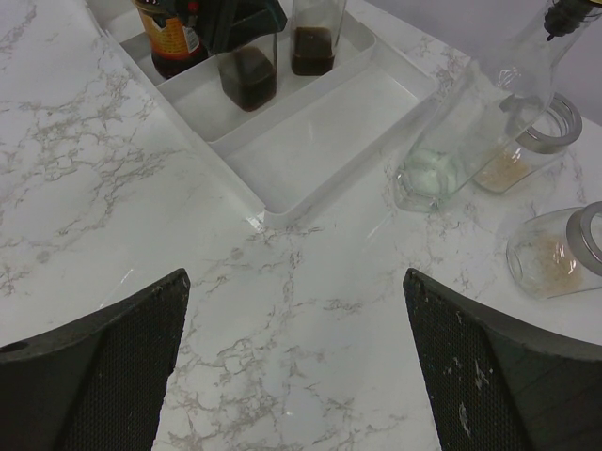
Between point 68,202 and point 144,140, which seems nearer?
point 68,202

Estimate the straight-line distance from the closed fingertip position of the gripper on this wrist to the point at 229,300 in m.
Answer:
0.237

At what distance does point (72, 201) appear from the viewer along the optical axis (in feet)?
1.285

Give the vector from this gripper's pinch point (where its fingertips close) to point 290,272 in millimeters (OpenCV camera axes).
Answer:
(-8, 28, 236)

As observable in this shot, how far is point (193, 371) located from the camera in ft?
1.126

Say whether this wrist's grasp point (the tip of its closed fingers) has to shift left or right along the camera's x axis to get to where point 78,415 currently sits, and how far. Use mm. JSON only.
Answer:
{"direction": "left", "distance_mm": 44}

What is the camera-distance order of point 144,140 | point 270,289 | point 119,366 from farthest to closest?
point 144,140 → point 270,289 → point 119,366

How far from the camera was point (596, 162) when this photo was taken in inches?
18.58

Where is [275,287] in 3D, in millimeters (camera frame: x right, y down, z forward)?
(-25, 63, 378)

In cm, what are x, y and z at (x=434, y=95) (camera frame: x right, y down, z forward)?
(17.1, -16.6, 46.4)

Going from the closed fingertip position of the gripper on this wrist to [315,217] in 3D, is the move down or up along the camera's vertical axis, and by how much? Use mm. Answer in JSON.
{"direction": "up", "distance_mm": 31}

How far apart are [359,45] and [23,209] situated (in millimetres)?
449

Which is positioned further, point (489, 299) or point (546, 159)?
point (489, 299)

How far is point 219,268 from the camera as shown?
0.380 metres

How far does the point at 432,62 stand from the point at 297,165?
0.848ft

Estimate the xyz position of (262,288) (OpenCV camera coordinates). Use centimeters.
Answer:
(-3.7, 6.4, 37.6)

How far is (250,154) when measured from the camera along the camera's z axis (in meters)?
0.427

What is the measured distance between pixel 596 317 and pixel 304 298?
32.1cm

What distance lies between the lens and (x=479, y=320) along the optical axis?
9.0 cm

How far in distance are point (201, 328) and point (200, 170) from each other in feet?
0.574

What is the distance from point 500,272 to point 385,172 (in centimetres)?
17.1

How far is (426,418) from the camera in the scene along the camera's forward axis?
34.6cm

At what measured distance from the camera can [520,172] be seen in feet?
1.248

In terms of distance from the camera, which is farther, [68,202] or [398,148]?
[398,148]

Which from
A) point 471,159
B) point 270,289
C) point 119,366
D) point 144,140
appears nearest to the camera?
point 119,366

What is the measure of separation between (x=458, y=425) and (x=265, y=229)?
12.41 inches

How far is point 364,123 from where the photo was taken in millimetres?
458
